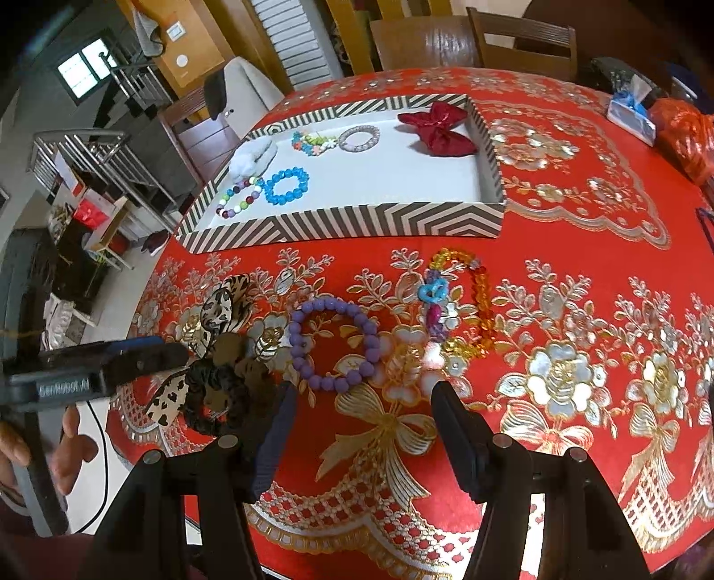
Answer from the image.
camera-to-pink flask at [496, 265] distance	not in the image
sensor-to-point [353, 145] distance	27.9 centimetres
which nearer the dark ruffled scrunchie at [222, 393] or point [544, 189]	the dark ruffled scrunchie at [222, 393]
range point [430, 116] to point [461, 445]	33.0 centimetres
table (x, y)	[580, 249]
